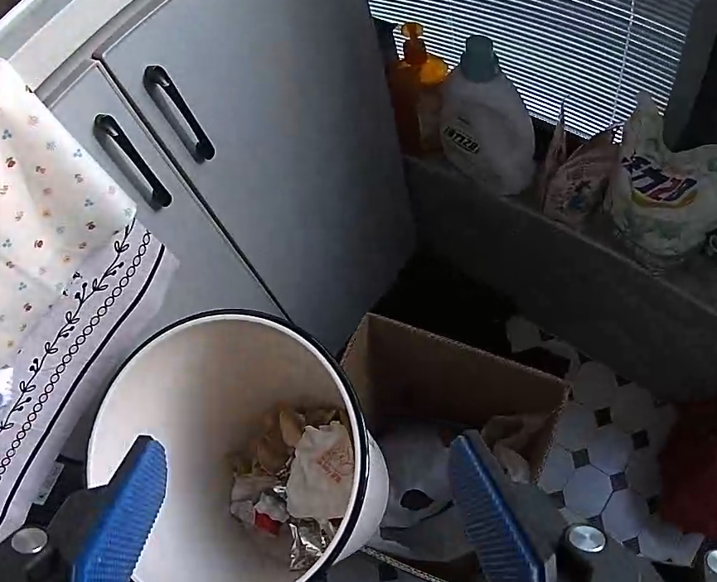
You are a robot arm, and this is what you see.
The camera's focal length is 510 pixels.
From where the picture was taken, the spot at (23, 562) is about 5.8 cm away.
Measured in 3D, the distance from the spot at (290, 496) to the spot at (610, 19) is 69.7 cm.
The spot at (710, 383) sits 76.5 cm from the camera.
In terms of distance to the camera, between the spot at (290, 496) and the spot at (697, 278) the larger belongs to the spot at (697, 278).
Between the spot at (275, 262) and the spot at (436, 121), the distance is 34.9 cm.
